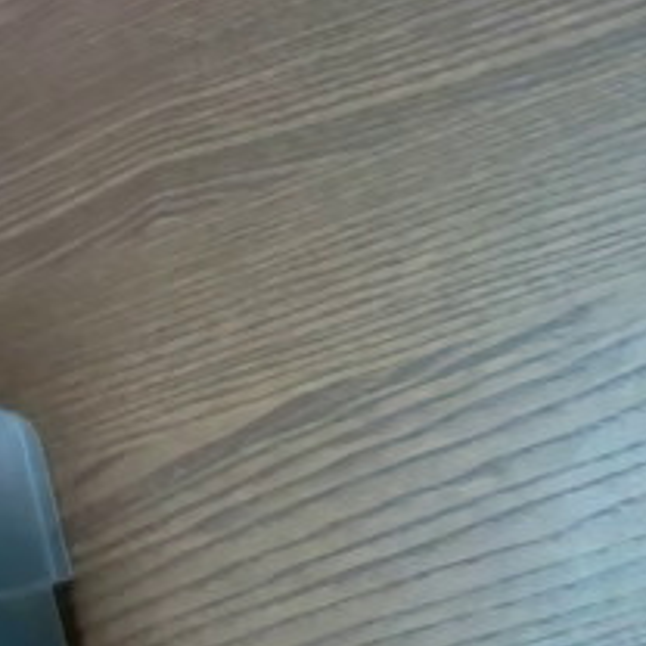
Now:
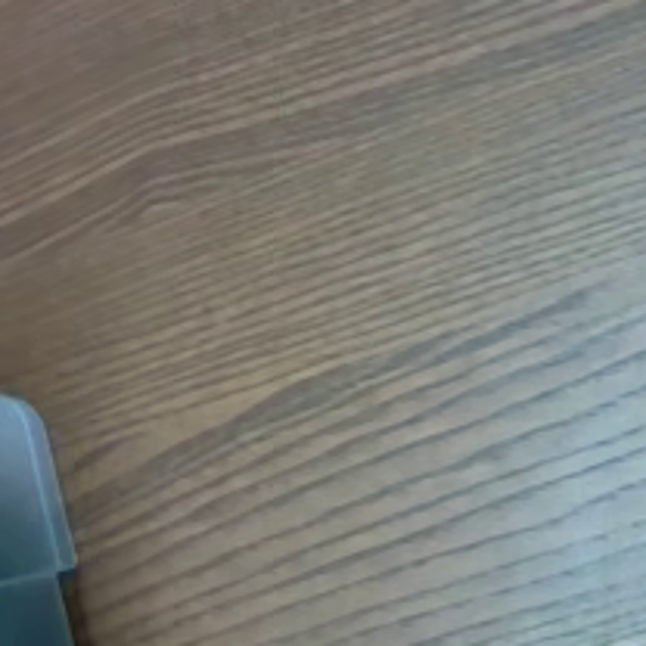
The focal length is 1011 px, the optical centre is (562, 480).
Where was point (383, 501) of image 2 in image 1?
[385, 514]
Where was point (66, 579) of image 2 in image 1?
[62, 591]
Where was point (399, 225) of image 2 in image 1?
[401, 239]
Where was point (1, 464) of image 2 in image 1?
out of view
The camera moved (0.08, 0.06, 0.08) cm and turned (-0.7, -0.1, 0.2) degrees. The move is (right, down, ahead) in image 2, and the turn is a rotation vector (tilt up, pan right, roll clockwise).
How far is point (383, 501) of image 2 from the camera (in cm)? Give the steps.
In image 1: (385, 514)
Lens distortion: small
Corrected for the turn = (385, 514) rotated by (0.7, 0.1, -0.2) degrees = (387, 502)
Shift in x = 387 - 383 = 4 px, too small to triangulate
Depth ~ 36.1 cm
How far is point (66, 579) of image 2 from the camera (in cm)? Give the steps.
In image 1: (62, 591)
Lens distortion: small
Corrected for the turn = (62, 591) rotated by (0.7, 0.1, -0.2) degrees = (65, 580)
Shift in x = 65 - 66 = -1 px, too small to triangulate
Depth ~ 39.1 cm
